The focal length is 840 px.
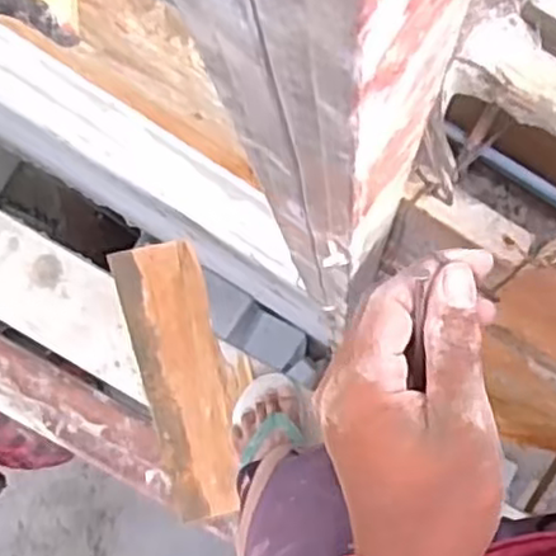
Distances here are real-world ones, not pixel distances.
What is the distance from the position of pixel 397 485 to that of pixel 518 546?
0.596ft

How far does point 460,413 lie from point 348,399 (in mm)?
44

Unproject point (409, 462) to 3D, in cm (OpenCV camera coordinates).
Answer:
(5.1, 7.2, 31.8)

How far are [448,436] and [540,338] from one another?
6.32 inches

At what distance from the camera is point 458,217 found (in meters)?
0.374

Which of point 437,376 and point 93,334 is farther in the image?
point 93,334

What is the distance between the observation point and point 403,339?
0.338 metres

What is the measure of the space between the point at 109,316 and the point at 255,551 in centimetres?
78.8

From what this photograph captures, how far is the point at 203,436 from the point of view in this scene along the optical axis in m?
1.312

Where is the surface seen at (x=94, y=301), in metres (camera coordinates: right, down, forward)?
(-0.291, 0.041, 1.384)

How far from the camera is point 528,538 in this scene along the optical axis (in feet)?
1.513

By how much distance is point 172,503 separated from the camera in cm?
131.6

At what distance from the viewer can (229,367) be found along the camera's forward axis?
133.5cm

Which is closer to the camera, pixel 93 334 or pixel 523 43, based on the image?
pixel 523 43

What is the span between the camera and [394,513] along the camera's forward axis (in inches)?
12.51

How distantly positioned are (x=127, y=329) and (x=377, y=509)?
1.063m

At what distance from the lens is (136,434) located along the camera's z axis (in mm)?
1348

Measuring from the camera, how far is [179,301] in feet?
4.454

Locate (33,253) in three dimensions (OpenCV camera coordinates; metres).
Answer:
(-0.386, -0.035, 1.397)

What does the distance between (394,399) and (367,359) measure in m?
0.019
